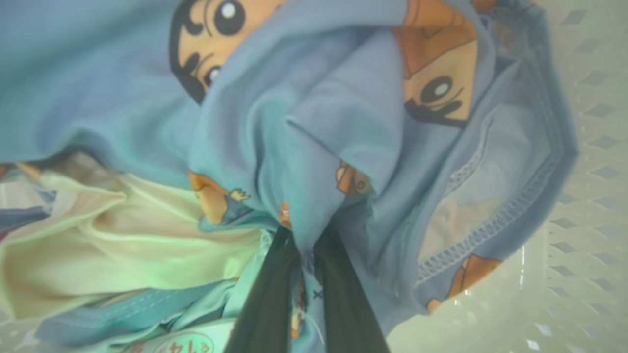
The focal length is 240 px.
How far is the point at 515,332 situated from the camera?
0.649 ft

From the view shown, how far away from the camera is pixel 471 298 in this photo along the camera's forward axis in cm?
18.3

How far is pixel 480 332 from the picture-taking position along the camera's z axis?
0.189 metres

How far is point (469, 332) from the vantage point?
0.187 meters
